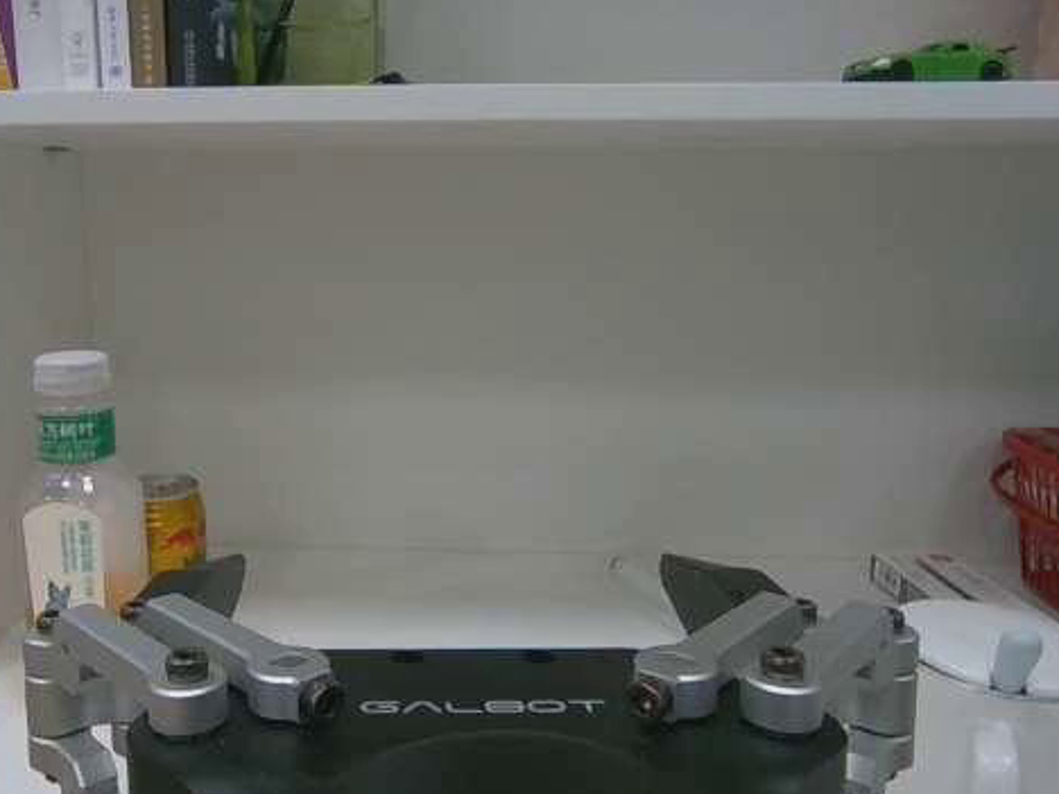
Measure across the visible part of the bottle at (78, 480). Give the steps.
Real size ≈ 5.5 cm
Edges: (31, 484), (135, 477)
Size in the image = sqrt((135 - 31)^2 + (484 - 477)^2) = 104 px
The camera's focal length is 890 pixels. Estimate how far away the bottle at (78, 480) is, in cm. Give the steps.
Distance = focal length * real size / size in the image = 890 * 5.5 / 104 = 47.1 cm
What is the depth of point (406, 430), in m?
0.729
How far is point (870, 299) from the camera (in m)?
0.685
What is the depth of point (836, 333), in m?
0.692
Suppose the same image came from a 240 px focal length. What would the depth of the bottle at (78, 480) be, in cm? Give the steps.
Distance = focal length * real size / size in the image = 240 * 5.5 / 104 = 12.7 cm
